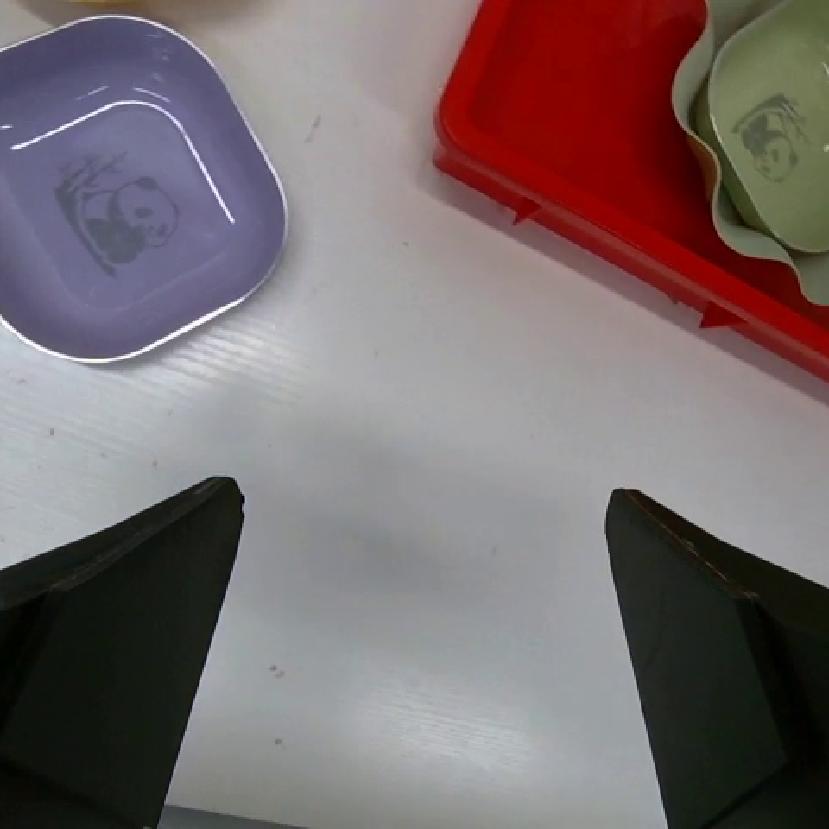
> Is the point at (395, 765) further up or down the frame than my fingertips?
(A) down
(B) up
A
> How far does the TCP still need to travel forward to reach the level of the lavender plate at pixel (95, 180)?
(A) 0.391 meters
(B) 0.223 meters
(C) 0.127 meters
B
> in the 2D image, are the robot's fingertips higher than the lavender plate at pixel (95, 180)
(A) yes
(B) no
B
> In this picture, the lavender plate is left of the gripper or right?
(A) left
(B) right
A
